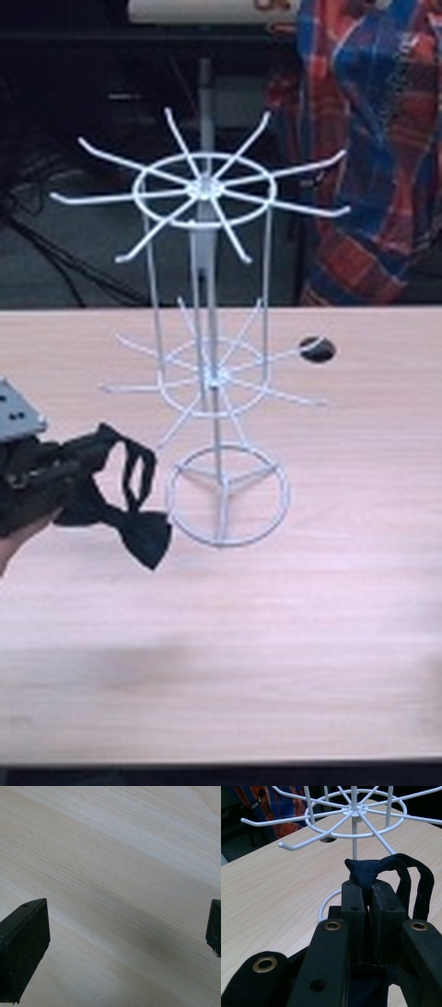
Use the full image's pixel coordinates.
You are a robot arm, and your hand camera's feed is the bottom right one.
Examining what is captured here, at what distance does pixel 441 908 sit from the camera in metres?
0.354

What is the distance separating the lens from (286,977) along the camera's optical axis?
0.207ft

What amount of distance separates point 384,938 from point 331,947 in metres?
0.029

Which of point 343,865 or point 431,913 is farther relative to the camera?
point 343,865

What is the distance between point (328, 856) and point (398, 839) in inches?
7.47

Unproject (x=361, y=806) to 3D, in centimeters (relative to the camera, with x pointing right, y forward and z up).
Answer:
(3.0, 19.6, 8.9)

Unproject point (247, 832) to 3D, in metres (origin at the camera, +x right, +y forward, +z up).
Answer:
(-0.674, 1.678, 0.516)

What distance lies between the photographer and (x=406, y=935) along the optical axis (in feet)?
0.230

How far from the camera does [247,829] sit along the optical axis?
170.5 cm

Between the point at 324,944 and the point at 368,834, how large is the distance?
127mm

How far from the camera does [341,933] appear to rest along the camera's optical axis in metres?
0.072

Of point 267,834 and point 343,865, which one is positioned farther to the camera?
point 267,834

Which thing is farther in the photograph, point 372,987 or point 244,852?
point 244,852

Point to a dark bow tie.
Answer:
(372, 871)

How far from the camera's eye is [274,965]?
62 millimetres

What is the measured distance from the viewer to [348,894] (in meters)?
0.098

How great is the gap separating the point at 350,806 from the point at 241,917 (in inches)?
11.28

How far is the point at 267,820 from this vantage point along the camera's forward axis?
1.040 metres
